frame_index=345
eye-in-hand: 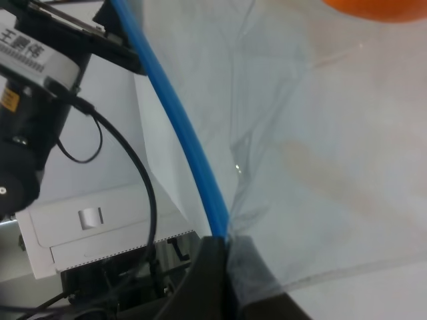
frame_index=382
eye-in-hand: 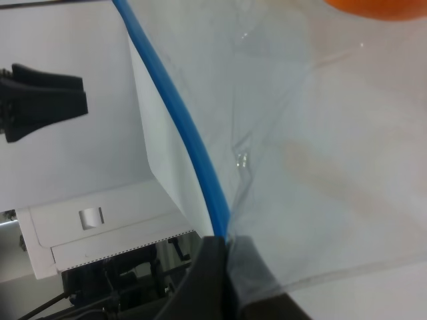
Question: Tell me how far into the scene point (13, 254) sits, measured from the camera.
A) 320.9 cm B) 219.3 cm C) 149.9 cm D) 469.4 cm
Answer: B

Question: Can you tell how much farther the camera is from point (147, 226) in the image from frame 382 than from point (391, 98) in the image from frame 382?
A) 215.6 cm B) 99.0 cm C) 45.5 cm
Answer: B

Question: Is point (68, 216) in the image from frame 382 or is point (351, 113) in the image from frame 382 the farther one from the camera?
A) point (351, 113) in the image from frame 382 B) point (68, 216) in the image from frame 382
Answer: B

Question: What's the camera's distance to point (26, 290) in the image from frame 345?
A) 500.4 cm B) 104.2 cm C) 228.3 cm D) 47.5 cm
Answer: C

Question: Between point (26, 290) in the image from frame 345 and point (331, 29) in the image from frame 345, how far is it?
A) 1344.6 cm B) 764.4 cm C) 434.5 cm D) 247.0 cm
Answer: D

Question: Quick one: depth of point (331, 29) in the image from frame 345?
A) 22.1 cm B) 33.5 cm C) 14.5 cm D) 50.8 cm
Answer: A

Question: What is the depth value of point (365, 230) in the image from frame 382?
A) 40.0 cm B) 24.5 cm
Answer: B

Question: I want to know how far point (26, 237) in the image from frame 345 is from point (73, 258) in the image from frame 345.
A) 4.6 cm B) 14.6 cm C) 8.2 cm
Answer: B

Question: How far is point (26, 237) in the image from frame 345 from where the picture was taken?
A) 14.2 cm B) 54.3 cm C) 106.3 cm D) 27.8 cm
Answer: C

